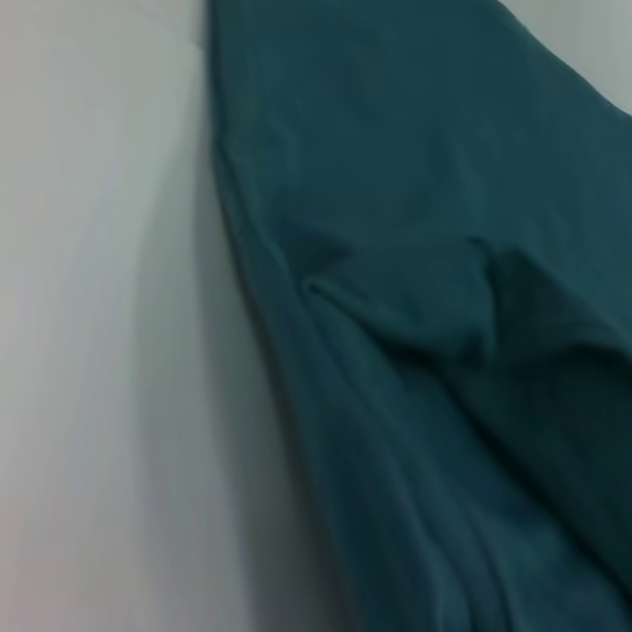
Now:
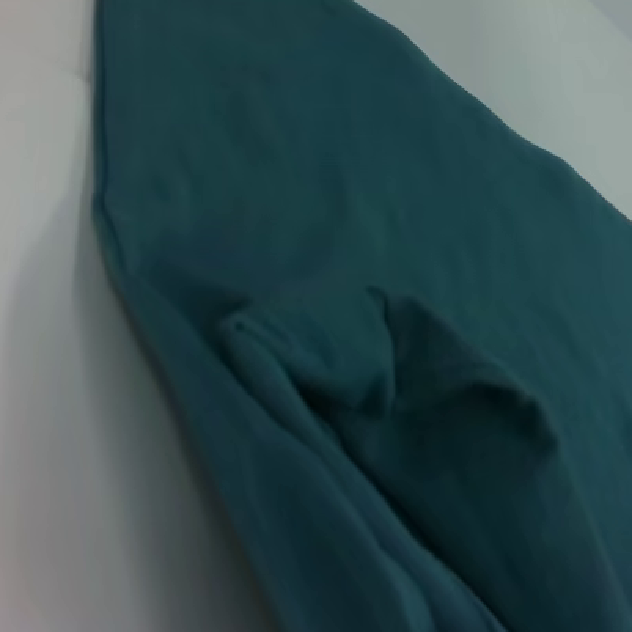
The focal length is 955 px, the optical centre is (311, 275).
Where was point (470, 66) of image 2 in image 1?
[564, 37]
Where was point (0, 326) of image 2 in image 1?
[131, 258]
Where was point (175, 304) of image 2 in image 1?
[289, 247]
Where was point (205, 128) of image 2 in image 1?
[311, 84]
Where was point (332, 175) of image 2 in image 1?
[432, 135]
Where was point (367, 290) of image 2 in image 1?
[469, 246]
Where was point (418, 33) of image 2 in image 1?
[512, 3]
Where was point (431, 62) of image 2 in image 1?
[525, 30]
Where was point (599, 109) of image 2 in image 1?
out of view
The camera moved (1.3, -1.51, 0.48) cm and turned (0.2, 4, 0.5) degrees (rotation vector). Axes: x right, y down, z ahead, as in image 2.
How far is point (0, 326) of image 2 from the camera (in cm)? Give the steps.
In image 1: (131, 258)
Lens distortion: small
Without the rotation = (131, 258) rotated by (-0.2, -4, -0.5) degrees = (61, 263)
Disparity in y = 263 - 326 = -63 px
Pixels from centre = 263 - 275 = -12 px
Depth = (focal length · move down - pixels from centre · move ahead) / disparity = (955 · (-1.51) - (-12) · 0.48) / (-63) = (-1442.05 - (-5.76)) / (-63) = -1436.29 / (-63) = 22.8 cm
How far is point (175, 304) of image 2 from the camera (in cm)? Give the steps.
In image 1: (289, 247)
Lens distortion: small
Without the rotation = (289, 247) rotated by (-0.2, -4, -0.5) degrees = (222, 251)
Disparity in y = 251 - 304 = -53 px
Pixels from centre = 251 - 275 = -24 px
Depth = (focal length · move down - pixels from centre · move ahead) / disparity = (955 · (-1.51) - (-24) · 0.48) / (-53) = (-1442.05 - (-11.52)) / (-53) = -1430.53 / (-53) = 27.0 cm
